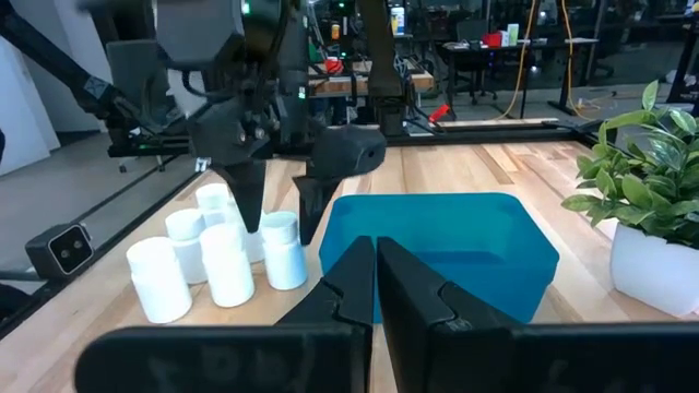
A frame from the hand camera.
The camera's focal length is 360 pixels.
is the plant within 10 centimeters of the gripper fingertips, measured straight-line?
(a) No
(b) Yes
=> a
The white pot near [653, 265] needs to end up where the plant near [647, 180] is; how far left/right, up/down and forward/back should it go by the camera's axes?
(a) left by 1 centimeter; down by 7 centimeters; back by 1 centimeter
(b) left by 1 centimeter; up by 7 centimeters; back by 1 centimeter
=> b
